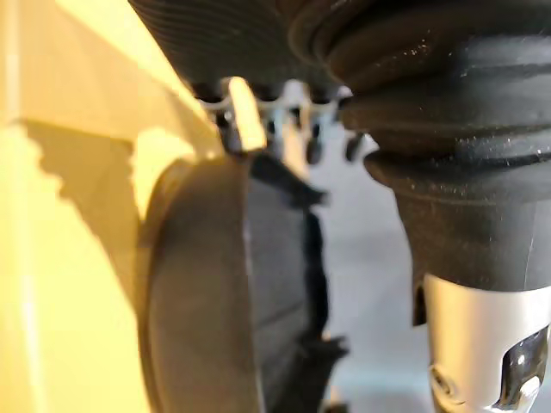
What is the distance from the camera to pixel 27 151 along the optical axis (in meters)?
0.082

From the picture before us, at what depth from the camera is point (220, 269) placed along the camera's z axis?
0.300ft

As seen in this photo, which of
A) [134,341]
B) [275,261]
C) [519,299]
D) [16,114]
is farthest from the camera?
[275,261]

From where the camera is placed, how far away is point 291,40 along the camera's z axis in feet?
0.208

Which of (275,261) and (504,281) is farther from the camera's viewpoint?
(275,261)

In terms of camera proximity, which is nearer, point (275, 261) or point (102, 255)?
point (102, 255)

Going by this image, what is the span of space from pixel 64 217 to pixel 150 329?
0.050 meters

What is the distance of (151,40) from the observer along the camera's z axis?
12.1cm

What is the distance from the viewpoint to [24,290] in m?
0.079

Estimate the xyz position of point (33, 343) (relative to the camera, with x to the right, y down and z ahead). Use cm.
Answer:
(-8.0, 4.0, 8.0)

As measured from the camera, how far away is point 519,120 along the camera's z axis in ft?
0.145

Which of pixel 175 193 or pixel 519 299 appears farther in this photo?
pixel 175 193

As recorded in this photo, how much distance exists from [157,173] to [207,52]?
0.216 ft

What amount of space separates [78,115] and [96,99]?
1.1 centimetres

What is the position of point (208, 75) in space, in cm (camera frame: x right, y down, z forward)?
(-2.6, -4.7, 8.7)

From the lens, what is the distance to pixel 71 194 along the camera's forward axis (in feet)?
0.299

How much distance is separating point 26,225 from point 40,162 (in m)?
0.021

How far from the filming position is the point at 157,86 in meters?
0.125

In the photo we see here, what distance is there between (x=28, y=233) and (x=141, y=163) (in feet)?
0.158

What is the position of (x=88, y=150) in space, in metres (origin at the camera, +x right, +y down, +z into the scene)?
(-0.075, -0.025, 0.097)

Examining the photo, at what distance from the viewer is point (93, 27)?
3.90 inches

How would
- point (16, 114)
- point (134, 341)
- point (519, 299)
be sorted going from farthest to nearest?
point (134, 341) > point (16, 114) > point (519, 299)

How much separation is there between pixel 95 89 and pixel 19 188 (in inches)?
1.83
